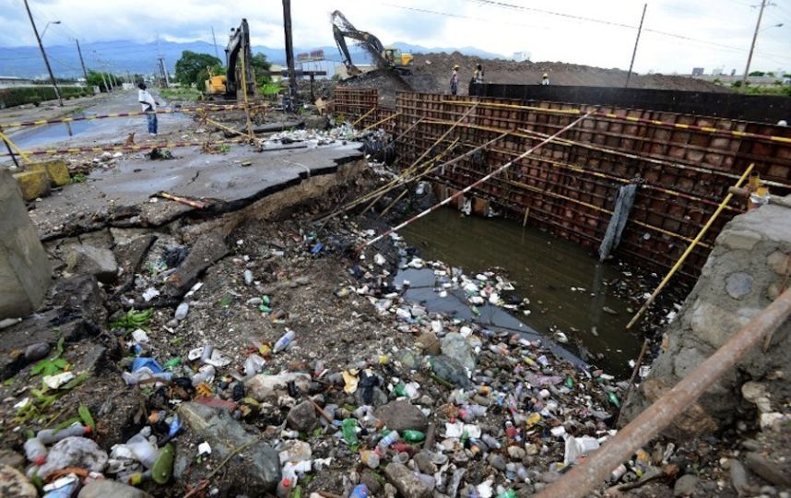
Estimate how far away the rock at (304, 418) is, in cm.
316.0
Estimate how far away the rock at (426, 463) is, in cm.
294.4
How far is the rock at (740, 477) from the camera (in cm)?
202.5
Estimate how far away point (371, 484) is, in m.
2.676
